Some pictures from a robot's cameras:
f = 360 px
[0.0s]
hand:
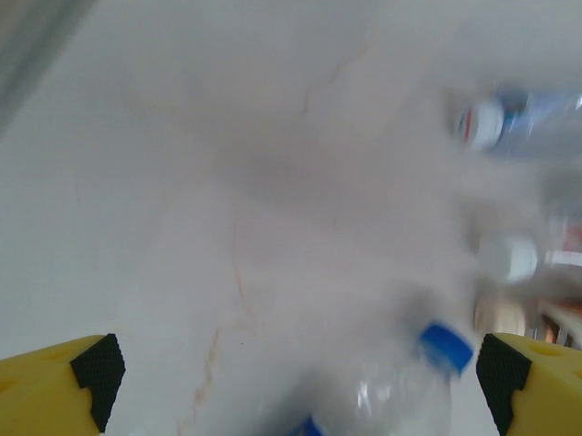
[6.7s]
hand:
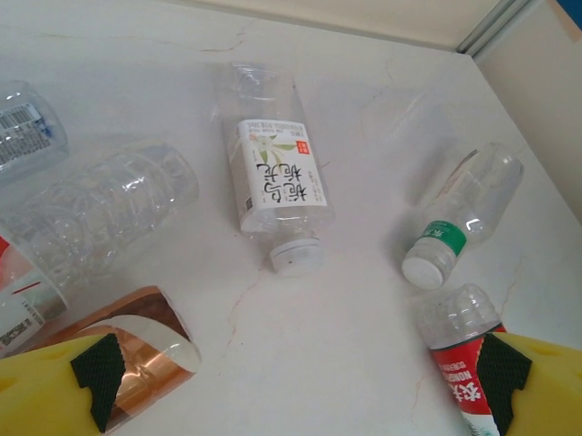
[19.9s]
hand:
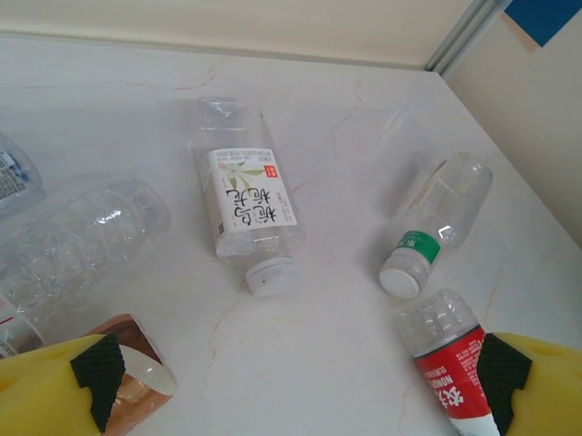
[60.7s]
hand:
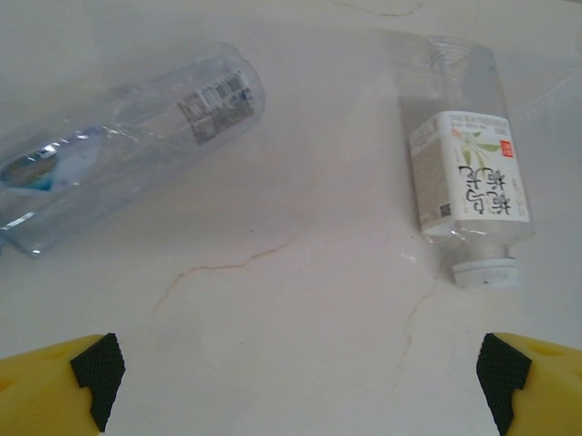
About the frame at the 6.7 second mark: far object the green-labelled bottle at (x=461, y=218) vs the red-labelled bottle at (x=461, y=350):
the green-labelled bottle
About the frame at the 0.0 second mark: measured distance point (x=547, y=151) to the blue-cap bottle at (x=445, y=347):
18.7 centimeters
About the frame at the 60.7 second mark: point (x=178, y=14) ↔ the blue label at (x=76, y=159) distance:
15.8 centimeters
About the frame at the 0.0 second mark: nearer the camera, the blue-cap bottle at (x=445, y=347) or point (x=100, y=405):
point (x=100, y=405)
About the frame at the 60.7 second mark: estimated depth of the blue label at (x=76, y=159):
17.2 centimeters
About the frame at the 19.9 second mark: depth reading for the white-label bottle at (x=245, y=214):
28.4 centimeters
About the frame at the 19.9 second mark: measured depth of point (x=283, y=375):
27.4 centimeters
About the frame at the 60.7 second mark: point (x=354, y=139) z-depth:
28.2 centimeters
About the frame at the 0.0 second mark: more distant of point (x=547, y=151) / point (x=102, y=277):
point (x=547, y=151)
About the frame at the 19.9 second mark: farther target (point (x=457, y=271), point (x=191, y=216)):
point (x=457, y=271)
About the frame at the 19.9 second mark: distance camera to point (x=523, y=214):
52.2 centimeters
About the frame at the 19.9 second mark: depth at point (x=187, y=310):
27.4 centimeters
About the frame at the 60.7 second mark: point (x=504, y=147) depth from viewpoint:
25.7 centimeters
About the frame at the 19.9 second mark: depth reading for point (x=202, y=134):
37.7 centimeters
